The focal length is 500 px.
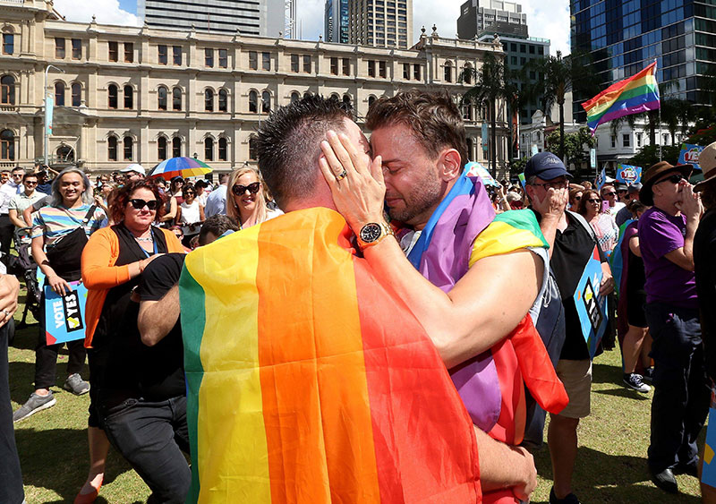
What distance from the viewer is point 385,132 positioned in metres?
1.69

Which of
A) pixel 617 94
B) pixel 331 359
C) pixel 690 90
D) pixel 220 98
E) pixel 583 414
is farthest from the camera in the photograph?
pixel 690 90

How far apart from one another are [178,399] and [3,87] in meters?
55.4

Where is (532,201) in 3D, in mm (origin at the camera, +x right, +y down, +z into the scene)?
(1234, -355, 3543)

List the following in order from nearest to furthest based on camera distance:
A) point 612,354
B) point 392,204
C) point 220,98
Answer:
point 392,204, point 612,354, point 220,98

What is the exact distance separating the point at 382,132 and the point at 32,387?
6.03 meters

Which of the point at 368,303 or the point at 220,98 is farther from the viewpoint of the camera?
the point at 220,98

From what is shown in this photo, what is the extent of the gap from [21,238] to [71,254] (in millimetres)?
3470

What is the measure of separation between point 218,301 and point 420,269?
61 cm

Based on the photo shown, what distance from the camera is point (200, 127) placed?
4981 cm

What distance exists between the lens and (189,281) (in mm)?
1363

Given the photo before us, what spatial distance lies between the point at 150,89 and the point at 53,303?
48.9 m

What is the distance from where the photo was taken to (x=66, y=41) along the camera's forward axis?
1831 inches

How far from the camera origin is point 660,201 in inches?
161

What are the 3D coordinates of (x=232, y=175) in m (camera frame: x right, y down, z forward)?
(-1.08, -0.65, 4.29)

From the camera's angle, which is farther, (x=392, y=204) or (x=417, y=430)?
(x=392, y=204)

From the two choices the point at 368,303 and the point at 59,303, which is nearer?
the point at 368,303

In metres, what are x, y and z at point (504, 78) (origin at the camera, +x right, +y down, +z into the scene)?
(14.02, -16.63, 47.88)

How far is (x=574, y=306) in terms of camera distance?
3.46 meters

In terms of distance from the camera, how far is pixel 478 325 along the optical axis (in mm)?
1288

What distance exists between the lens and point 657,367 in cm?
397

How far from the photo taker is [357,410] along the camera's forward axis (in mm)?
1139

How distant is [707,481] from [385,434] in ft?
8.23
